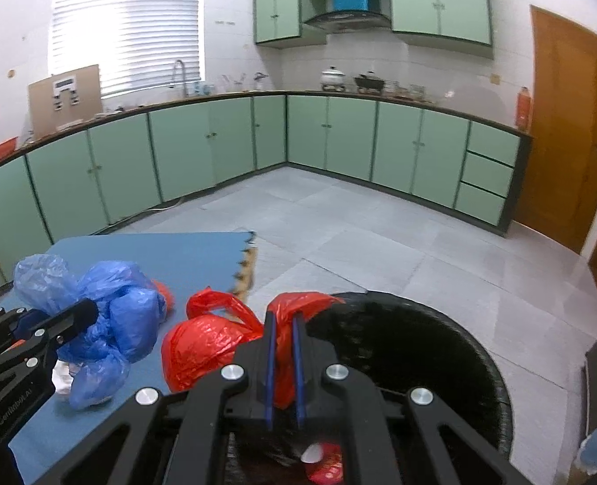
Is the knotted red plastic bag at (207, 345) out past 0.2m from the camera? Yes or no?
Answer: no
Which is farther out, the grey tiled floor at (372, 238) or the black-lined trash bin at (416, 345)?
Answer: the grey tiled floor
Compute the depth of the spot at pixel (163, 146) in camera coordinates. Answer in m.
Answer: ~1.646m
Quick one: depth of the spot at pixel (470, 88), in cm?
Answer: ~167.8cm
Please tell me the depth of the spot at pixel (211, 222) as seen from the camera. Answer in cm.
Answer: ~167.4cm
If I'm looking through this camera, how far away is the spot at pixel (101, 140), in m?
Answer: ~1.284m
